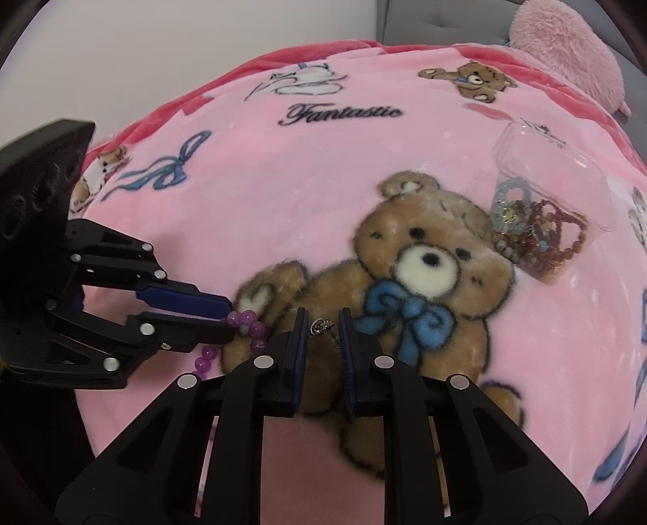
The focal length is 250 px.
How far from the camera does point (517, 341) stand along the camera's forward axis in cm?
10.7

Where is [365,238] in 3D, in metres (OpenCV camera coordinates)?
(0.030, -0.012, 0.171)

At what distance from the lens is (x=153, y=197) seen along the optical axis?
24.1cm

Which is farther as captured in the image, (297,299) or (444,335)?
(297,299)

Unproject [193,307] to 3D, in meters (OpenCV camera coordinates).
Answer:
(-0.077, 0.031, 0.132)

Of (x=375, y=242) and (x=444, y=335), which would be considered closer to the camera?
(x=444, y=335)

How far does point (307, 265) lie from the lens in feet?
0.536

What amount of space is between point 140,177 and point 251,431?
372 millimetres

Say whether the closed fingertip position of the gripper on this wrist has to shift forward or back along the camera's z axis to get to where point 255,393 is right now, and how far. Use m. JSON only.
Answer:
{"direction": "back", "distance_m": 0.064}

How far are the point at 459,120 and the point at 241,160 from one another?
0.931ft

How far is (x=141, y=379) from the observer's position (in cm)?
12.2

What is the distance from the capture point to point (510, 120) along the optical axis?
0.842 ft

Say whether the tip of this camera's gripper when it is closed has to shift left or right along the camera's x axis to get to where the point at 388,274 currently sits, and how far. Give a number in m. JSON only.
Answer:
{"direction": "right", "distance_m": 0.040}

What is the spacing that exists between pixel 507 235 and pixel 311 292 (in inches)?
6.00

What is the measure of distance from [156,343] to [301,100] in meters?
0.369

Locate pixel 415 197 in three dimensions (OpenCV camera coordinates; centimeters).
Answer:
(7.6, -4.7, 19.0)

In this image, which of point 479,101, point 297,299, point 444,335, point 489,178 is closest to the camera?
point 444,335

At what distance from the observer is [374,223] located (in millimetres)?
178

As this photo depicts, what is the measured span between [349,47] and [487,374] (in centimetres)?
87.0

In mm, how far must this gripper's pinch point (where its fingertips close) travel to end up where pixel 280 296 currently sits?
36

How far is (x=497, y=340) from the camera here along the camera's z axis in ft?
0.367

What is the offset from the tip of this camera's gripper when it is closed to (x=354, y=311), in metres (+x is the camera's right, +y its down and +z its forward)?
(0.017, -0.004, 0.010)

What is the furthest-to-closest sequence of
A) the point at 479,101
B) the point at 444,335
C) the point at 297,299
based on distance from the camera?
the point at 479,101 > the point at 297,299 > the point at 444,335

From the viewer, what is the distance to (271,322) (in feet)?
0.462

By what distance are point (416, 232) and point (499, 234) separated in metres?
0.071

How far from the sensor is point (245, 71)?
517mm

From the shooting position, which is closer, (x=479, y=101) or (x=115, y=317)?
(x=115, y=317)
